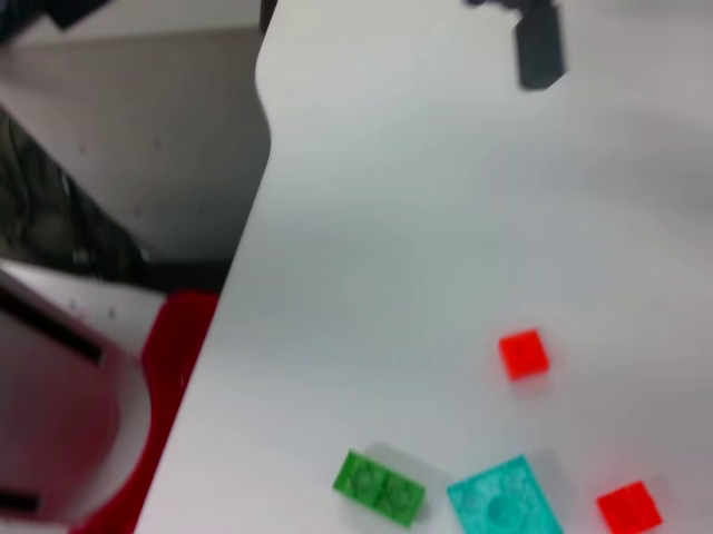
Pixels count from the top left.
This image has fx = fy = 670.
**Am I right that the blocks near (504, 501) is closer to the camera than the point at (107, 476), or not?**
yes

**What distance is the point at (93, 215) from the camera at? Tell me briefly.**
41.7 inches from the camera.

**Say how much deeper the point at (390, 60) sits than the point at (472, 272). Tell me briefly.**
2.3 inches.

